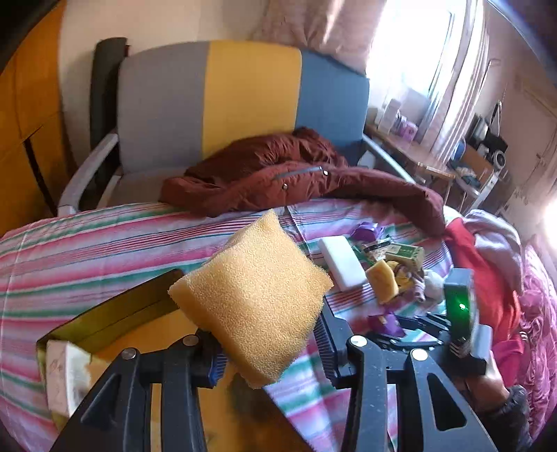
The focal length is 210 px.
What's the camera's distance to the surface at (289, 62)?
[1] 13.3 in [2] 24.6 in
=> 2
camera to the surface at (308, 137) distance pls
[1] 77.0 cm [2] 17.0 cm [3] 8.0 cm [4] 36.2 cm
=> 1
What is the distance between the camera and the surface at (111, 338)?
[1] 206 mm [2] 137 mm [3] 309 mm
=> 1
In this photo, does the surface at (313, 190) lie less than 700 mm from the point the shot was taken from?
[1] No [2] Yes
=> 2
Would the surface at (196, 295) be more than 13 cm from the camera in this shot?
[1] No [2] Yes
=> 1
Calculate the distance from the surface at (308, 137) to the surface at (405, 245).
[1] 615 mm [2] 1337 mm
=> 1
